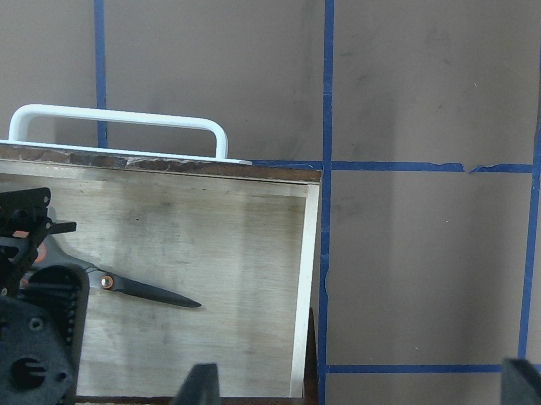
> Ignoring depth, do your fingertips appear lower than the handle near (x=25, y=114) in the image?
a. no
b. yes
b
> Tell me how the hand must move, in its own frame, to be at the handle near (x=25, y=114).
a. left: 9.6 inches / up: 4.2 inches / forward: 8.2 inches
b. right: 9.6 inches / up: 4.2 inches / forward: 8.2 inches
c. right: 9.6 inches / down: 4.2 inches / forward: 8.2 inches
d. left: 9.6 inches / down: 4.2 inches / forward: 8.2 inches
a
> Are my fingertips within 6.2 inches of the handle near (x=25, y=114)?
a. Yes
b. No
b
